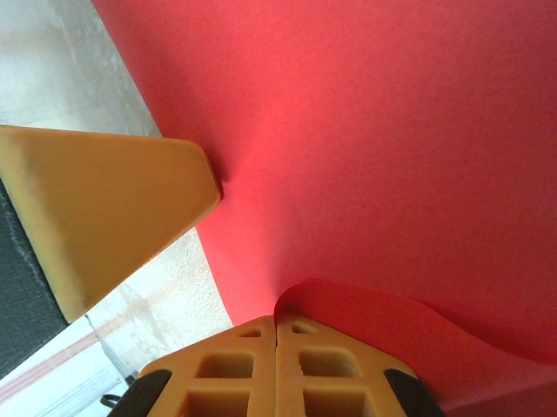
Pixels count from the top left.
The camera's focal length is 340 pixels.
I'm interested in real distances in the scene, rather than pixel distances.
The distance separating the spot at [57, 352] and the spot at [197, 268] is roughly 0.658 metres.
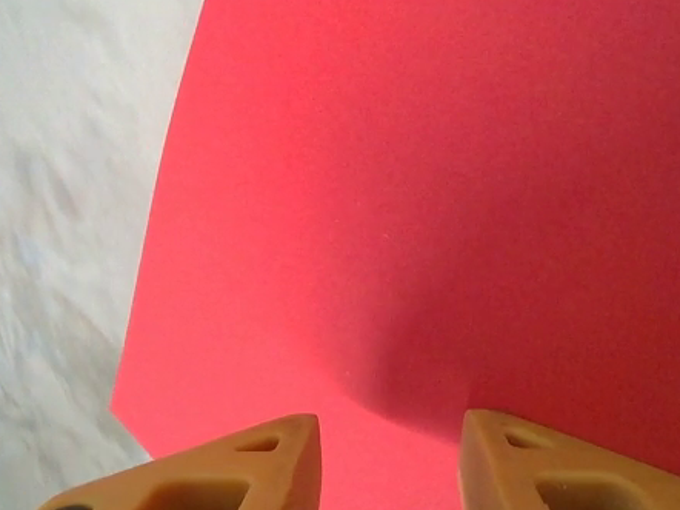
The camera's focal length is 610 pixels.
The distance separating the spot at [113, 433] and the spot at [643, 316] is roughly 0.162 metres.
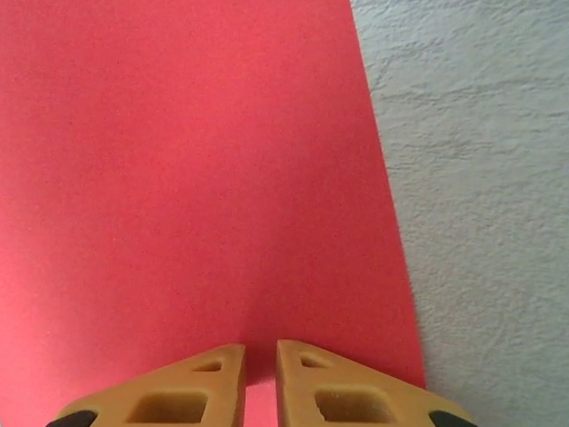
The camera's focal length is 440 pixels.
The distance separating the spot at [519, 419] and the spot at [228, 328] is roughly 0.055 metres.
